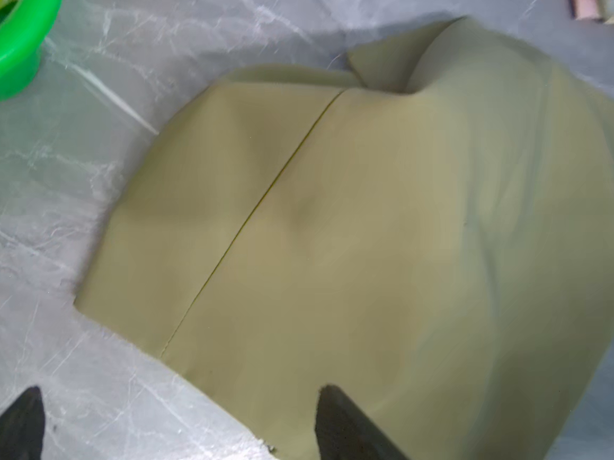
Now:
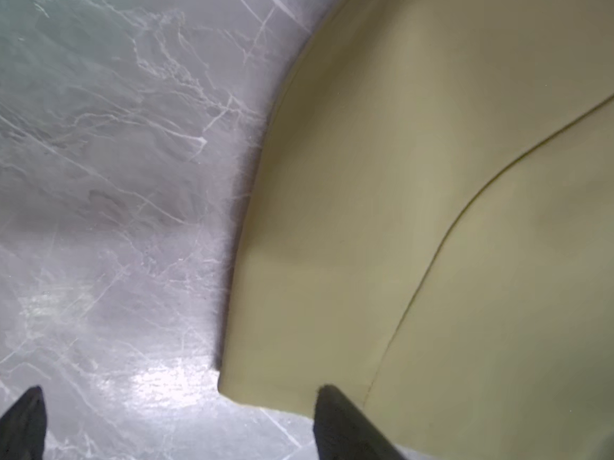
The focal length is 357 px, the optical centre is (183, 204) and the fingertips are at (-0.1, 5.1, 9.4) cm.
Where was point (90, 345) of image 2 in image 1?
[60, 395]
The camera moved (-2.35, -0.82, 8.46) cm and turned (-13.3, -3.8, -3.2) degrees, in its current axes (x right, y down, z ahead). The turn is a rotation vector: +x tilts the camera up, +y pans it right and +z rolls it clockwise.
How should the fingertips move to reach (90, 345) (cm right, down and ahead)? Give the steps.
Same point in image 1: (60, 395)
Lens distortion: small, but non-square pixels can throw off triangulation
Depth ≈ 17.0 cm
Right of the camera ≈ -4.4 cm
Down from the camera ≈ 6.3 cm
Offset = (right, down, depth) - fingertips = (-4.4, 6.3, 17.0) - (-0.1, 5.1, 9.4) = (-4.3, 1.2, 7.6) cm
Would the fingertips close on that exact spot? no
